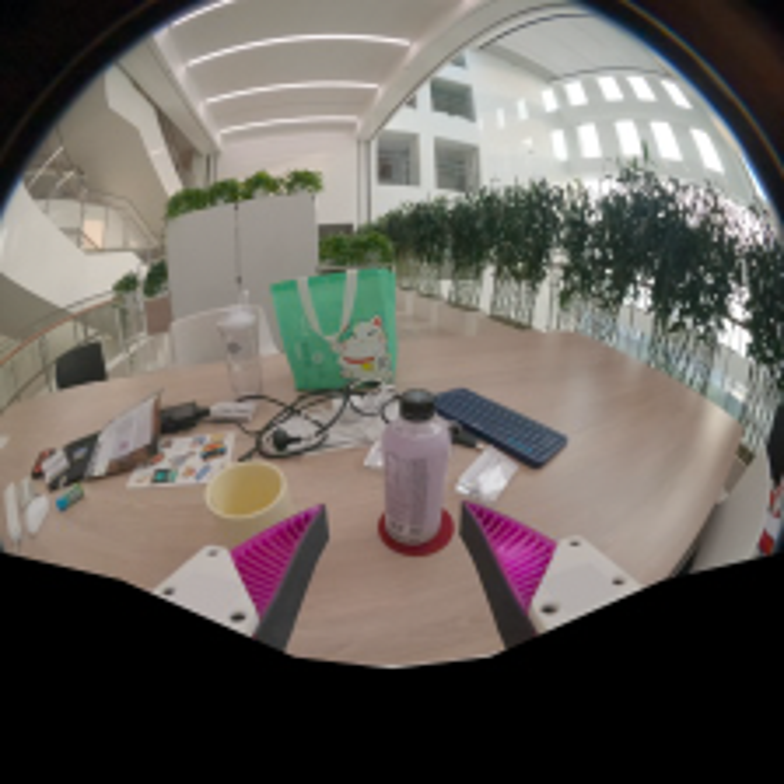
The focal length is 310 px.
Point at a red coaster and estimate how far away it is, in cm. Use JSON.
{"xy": [446, 526], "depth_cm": 33.5}
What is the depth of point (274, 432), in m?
0.473
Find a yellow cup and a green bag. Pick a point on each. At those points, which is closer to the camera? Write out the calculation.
Yellow cup: at (250, 495), depth: about 32.2 cm
Green bag: at (337, 330), depth: about 62.8 cm
Comparison: 32.2 < 62.8
Answer: yellow cup
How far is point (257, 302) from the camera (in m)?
2.659
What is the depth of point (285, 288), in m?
0.598
